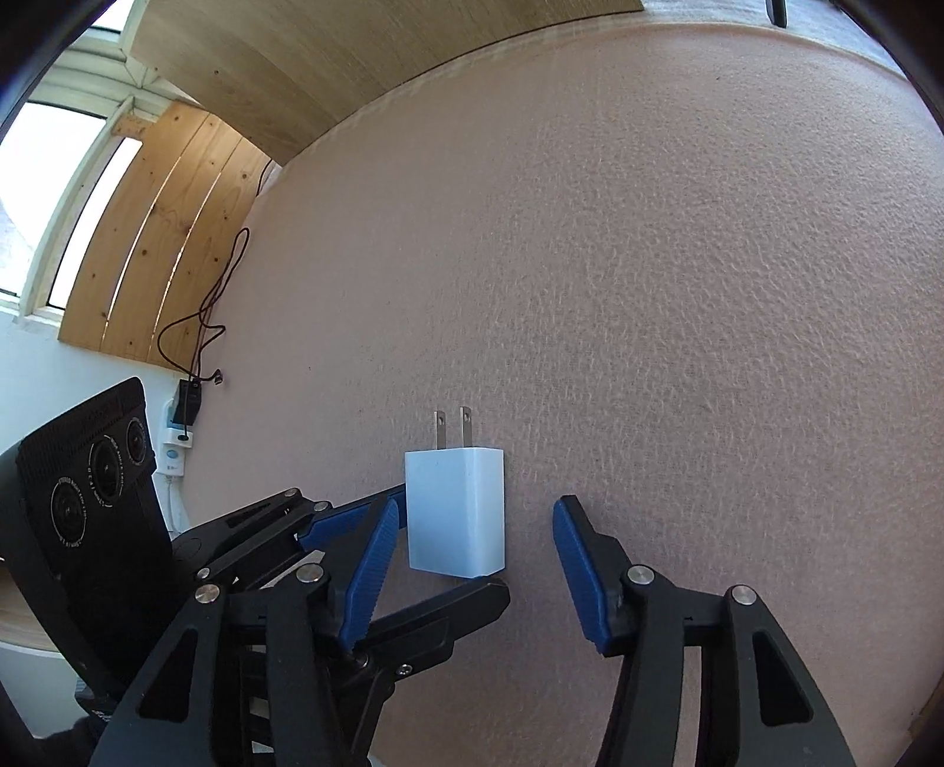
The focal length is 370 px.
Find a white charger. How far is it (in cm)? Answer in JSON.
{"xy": [457, 485], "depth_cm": 12.4}
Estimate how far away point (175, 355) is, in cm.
42.7
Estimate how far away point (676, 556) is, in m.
0.099
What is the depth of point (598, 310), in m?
0.129
